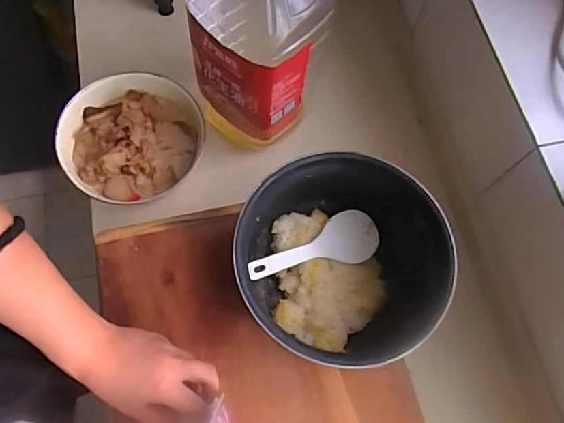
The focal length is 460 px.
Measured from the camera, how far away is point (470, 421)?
2.034 ft

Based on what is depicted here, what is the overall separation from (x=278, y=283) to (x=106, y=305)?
227 millimetres

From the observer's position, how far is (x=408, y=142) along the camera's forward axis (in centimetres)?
78.7

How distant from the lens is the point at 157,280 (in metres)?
0.617

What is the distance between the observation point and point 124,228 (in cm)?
63.9

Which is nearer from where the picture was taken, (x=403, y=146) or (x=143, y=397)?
(x=143, y=397)

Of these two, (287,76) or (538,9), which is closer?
(287,76)

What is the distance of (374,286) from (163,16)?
0.584m

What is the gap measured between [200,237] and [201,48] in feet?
0.819

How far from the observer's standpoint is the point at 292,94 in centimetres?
60.5

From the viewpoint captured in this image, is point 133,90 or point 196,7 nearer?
point 196,7

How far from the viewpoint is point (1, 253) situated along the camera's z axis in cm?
37.8

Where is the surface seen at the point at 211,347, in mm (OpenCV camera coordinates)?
(-90, 174, 589)

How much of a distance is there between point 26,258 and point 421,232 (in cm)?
42.7

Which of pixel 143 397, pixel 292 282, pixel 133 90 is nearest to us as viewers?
pixel 143 397

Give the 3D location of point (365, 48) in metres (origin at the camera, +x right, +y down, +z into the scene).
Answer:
(0.147, -0.288, 0.823)

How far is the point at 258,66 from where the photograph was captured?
51.0cm

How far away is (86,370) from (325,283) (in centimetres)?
29.5

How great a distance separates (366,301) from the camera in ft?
1.951

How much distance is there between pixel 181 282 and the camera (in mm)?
624

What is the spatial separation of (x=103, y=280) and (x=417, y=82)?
0.579 m

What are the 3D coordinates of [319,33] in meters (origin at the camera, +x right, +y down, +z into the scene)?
(0.043, -0.205, 0.534)

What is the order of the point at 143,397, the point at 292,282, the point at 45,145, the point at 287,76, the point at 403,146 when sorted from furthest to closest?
the point at 45,145 > the point at 403,146 > the point at 292,282 > the point at 287,76 > the point at 143,397
